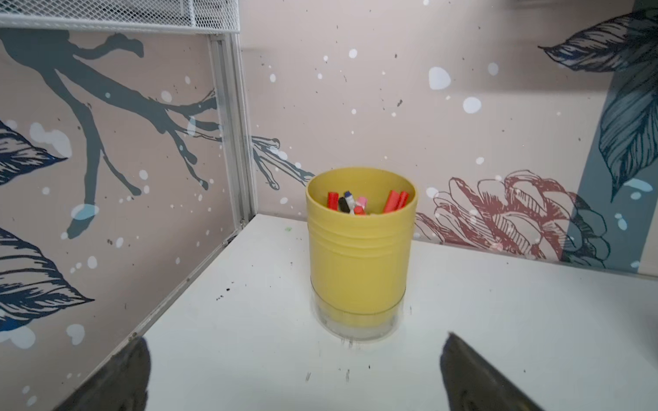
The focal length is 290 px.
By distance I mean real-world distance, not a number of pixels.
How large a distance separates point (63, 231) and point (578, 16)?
0.66 metres

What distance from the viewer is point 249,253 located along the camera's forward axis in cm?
47.7

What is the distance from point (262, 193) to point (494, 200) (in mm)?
418

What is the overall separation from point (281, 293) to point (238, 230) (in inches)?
10.21

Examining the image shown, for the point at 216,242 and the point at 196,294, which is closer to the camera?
the point at 196,294

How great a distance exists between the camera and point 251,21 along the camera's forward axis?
0.47m

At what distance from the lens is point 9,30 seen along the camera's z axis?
219mm

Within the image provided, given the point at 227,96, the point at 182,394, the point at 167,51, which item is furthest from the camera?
the point at 227,96

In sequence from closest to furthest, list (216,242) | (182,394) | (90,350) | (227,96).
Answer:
1. (182,394)
2. (90,350)
3. (227,96)
4. (216,242)

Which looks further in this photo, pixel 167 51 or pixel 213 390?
pixel 167 51

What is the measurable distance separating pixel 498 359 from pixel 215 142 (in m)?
0.49

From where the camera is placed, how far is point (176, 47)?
0.40 meters

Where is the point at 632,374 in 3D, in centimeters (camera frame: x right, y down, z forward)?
(28.6, 14.9, 33.4)

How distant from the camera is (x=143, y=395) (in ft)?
0.30

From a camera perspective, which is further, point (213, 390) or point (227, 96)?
point (227, 96)

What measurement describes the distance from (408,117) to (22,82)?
48.7cm

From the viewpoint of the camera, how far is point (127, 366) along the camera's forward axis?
0.08 metres

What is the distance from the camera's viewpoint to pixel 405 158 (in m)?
0.51

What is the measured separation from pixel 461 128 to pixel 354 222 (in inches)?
11.93

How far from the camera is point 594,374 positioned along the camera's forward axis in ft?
1.09

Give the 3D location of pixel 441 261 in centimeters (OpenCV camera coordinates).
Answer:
(16.4, 7.6, 46.9)

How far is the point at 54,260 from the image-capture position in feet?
0.95

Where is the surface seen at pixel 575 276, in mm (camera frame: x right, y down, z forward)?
(327, 86, 450)
